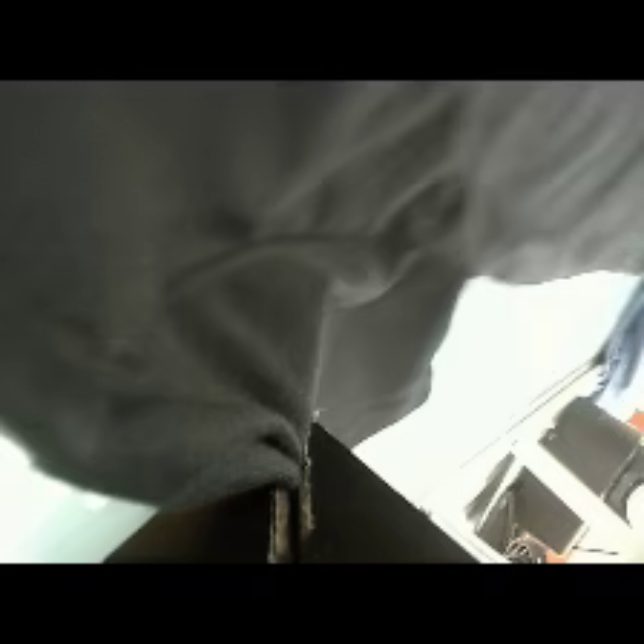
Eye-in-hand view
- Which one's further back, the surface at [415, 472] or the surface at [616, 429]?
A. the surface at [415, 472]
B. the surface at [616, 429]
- B. the surface at [616, 429]
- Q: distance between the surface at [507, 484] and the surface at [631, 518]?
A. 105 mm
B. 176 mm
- A. 105 mm
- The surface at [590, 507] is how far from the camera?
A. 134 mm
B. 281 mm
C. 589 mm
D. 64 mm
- C. 589 mm
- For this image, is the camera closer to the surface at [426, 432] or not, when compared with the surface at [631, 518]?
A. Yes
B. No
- A. Yes
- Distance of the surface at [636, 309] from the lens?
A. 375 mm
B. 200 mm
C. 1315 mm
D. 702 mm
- D. 702 mm
